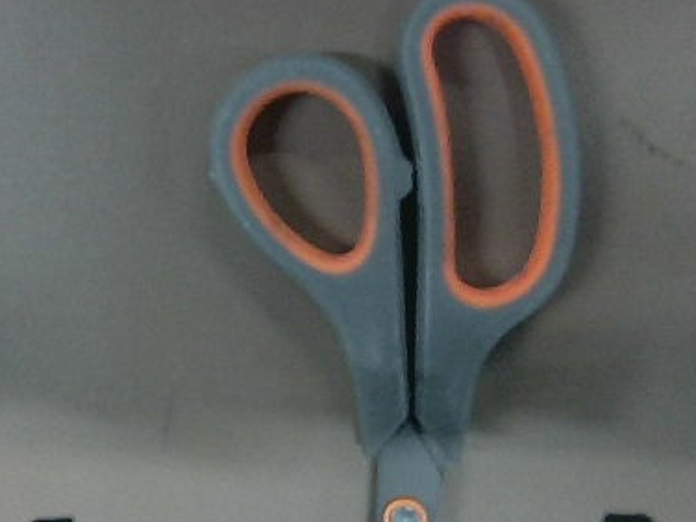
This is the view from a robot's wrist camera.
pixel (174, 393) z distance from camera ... 207 mm
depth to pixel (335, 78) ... 186 mm
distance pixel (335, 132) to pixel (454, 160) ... 27 mm
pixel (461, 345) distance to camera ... 197 mm
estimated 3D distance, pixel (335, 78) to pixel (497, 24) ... 34 mm
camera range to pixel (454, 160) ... 196 mm
